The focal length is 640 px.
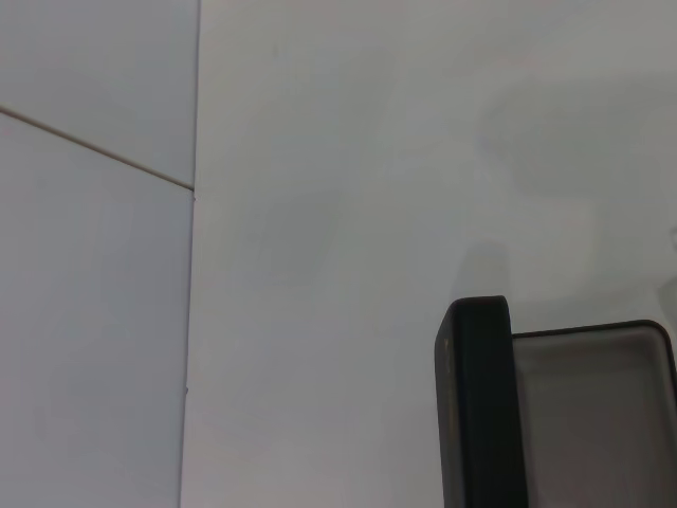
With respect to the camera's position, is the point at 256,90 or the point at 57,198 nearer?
the point at 57,198

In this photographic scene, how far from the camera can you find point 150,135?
417 mm

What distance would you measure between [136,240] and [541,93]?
24.4 cm

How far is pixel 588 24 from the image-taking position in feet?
1.02

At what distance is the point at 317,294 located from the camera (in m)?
0.38

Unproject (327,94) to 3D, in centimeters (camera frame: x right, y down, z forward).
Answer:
(-0.3, -10.2, 40.7)

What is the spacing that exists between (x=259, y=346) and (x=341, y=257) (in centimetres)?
7.6

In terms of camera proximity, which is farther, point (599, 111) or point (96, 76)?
point (96, 76)

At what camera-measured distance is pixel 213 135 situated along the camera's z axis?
1.518ft

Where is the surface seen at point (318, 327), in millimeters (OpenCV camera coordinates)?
(-7, 41, 370)

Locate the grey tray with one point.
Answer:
(592, 414)

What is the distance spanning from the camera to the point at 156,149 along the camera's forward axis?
1.372 feet

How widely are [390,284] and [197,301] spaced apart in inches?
5.77

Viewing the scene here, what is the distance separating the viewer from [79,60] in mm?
387

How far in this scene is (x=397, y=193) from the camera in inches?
14.06

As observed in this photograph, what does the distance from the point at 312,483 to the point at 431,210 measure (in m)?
0.16

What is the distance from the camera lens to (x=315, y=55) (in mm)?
421
